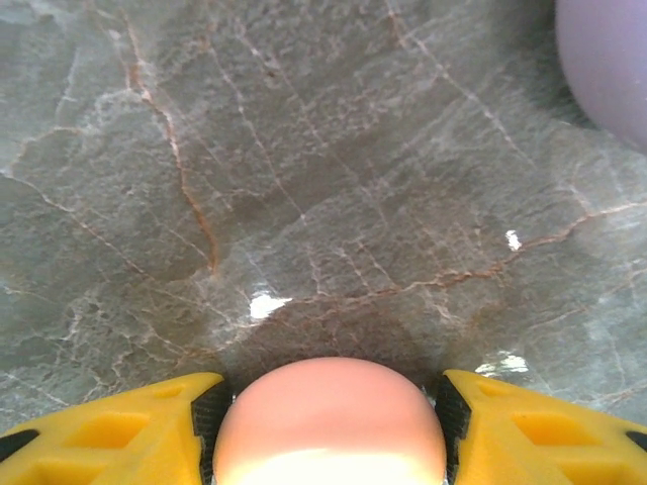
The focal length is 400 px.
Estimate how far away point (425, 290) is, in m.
0.08
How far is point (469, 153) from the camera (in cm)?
6.6
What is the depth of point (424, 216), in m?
0.07
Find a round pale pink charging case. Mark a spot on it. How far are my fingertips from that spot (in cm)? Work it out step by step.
Where the fingertips would meet: pixel (329, 387), depth ≈ 9.3 cm
Round pale pink charging case: pixel (329, 419), depth ≈ 7.5 cm
Ahead = object depth - fingertip depth = 7.5 - 9.3 = -1.8 cm
Right of the fingertips ≈ 0.0 cm
Down from the fingertips ≈ -0.1 cm
Distance = √(ahead² + right² + down²) = √((-1.8)² + 0.0² + (-0.1)²) = 1.8 cm
